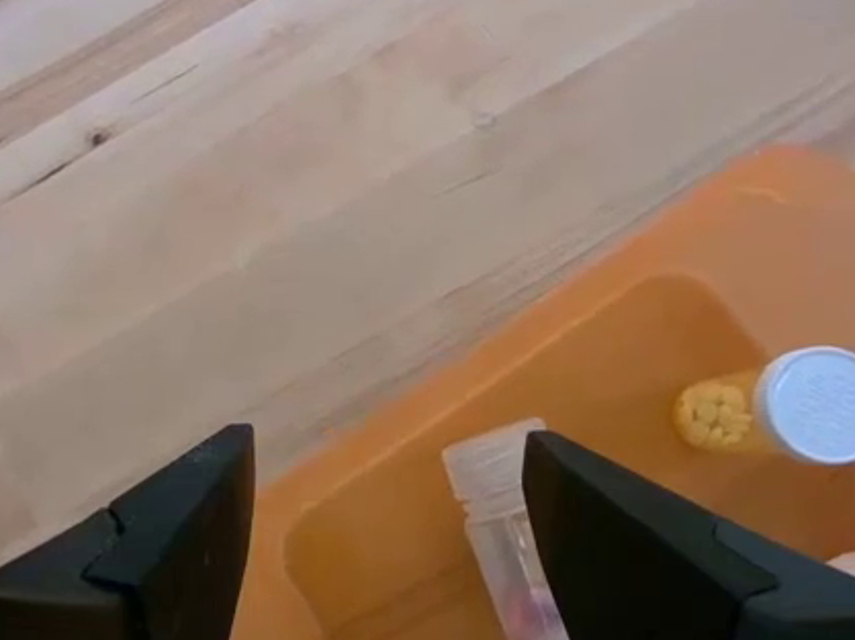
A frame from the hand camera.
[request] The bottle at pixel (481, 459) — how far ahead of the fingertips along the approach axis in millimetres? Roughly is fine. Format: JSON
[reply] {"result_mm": 73}
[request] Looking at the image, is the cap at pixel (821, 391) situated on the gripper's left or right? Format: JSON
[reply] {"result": "right"}
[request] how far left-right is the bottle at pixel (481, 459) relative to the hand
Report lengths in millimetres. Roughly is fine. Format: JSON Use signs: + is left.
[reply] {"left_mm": -31}
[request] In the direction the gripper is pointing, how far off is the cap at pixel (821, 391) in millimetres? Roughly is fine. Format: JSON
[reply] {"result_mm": 40}
